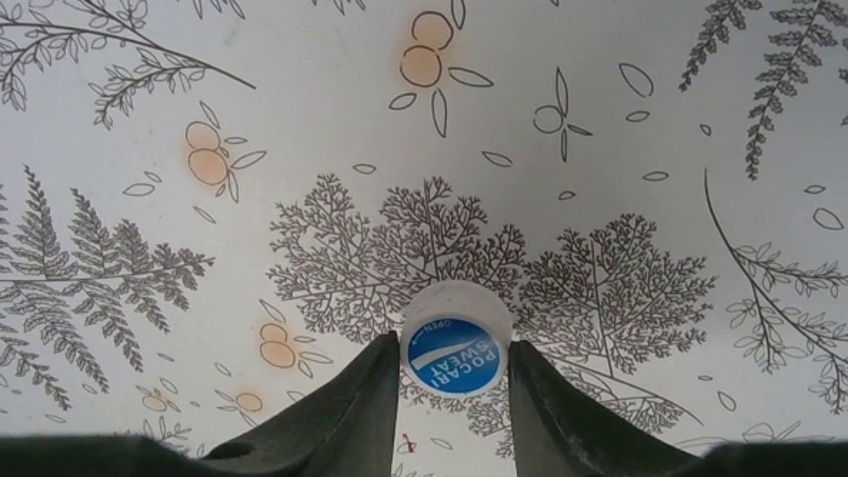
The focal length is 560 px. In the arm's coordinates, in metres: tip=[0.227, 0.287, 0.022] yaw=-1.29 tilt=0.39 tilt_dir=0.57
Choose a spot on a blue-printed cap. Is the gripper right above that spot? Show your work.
Blue-printed cap: pixel (454, 343)
Going straight down, the gripper lands at: (453, 348)
Error right in the picture ≈ 0.000 m
Error up in the picture ≈ 0.004 m
Picture right, in the arm's axes = (cos(yaw), sin(yaw)) = (cos(-1.29), sin(-1.29)) = (0.277, -0.961)
Picture up, in the arm's axes = (-sin(yaw), cos(yaw)) = (0.961, 0.277)
Move = error right · picture right + error up · picture up = 0.000 · (0.277, -0.961) + 0.004 · (0.961, 0.277) = (0.004, 0.001) m
Target = tip + move = (0.227, 0.287) + (0.004, 0.001) = (0.231, 0.288) m
Length of the move = √(0.004² + 0.001²) = 0.004 m
Lined up (within 0.02 m)? 0.004 < 0.02, so yes
